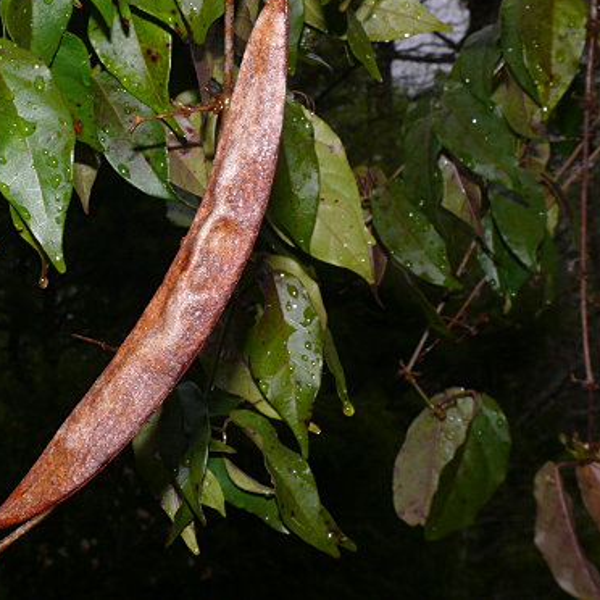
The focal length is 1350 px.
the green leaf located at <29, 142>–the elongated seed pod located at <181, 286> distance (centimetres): 10.5
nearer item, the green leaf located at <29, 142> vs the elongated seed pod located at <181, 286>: elongated seed pod
